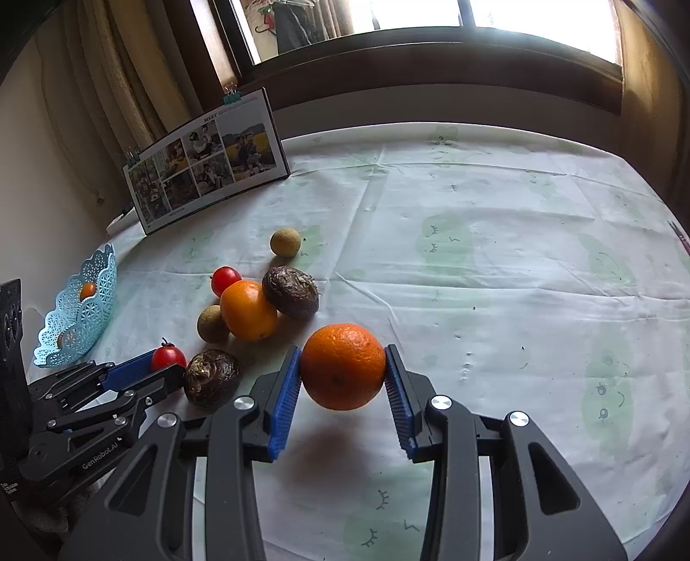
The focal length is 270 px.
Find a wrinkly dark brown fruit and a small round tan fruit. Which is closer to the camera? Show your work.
Wrinkly dark brown fruit: pixel (291, 291), depth ≈ 15.5 cm
Small round tan fruit: pixel (286, 242), depth ≈ 21.4 cm
Compare the depths: 15.5 < 21.4
Closer to the camera: wrinkly dark brown fruit
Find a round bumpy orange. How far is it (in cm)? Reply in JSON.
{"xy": [343, 359], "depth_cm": 10.1}
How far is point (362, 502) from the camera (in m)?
0.093
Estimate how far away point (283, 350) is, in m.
0.163
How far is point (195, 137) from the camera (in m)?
0.311
